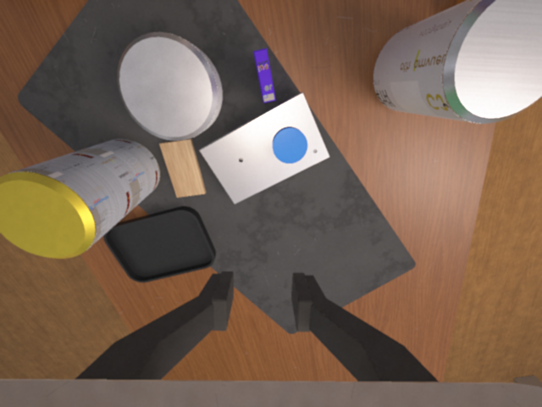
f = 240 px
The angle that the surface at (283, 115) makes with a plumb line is 90 deg.
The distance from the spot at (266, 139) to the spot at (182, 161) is 3.8 in.
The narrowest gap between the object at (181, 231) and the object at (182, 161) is 0.5 in.
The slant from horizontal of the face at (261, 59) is 1 deg.
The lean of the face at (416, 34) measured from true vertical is 0 deg.
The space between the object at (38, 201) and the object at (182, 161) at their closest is 0.3 in.
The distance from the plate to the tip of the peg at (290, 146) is 0.5 in.
